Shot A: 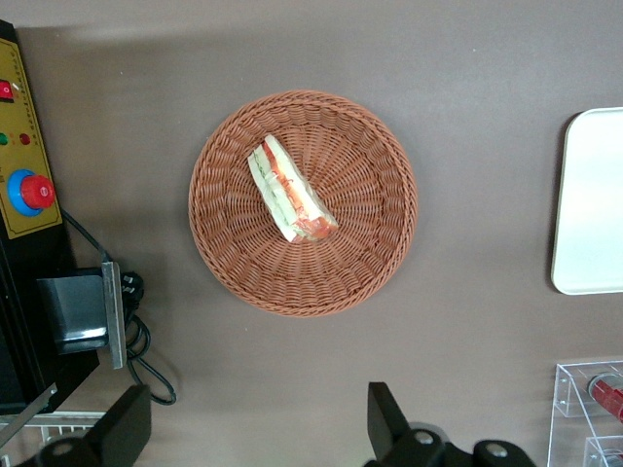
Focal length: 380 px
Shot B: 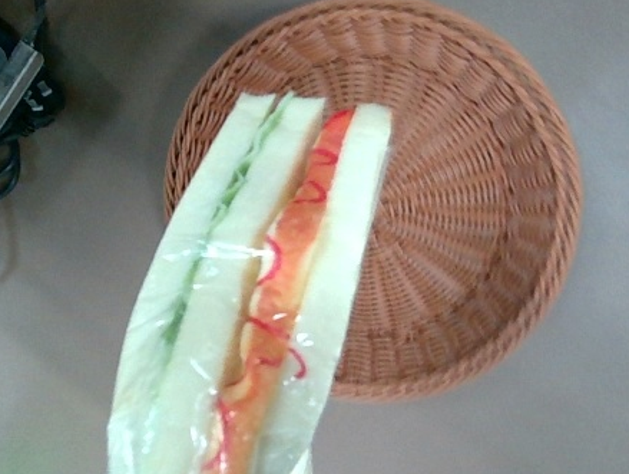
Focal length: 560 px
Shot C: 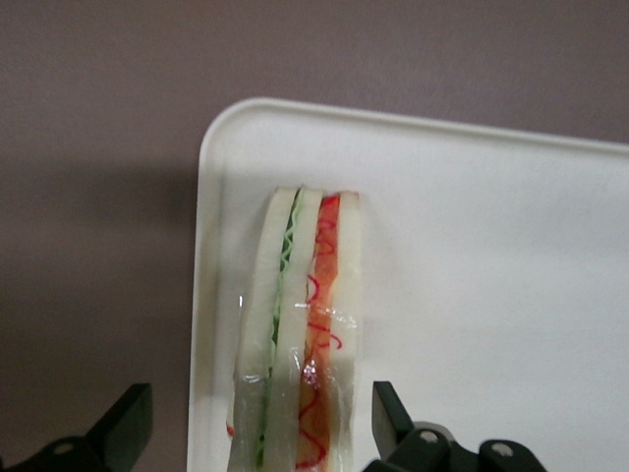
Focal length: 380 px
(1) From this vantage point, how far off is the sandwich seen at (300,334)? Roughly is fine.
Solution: around 0.15m
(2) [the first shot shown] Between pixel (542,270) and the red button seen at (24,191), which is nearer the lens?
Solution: the red button seen at (24,191)
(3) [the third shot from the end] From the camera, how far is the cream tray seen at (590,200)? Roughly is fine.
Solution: around 0.53m
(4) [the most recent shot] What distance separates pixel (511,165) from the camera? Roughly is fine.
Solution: around 0.22m
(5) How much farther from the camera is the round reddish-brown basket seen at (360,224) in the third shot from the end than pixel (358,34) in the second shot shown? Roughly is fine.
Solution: 0.15m
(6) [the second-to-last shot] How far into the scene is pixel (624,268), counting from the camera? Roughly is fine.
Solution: around 0.43m
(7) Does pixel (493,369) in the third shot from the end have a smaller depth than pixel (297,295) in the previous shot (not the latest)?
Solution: no
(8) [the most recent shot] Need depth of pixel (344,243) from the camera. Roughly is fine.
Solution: around 0.18m
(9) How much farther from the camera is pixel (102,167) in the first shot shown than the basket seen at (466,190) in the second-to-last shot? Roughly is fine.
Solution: 0.11m
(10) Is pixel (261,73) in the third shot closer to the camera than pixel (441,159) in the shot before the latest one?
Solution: yes
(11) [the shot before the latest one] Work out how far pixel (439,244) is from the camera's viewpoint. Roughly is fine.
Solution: around 0.43m
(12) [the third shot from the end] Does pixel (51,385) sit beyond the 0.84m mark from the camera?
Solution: no
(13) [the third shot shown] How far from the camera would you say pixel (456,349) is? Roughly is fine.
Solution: around 0.24m
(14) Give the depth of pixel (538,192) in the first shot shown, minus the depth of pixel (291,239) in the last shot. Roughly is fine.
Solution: 0.36m
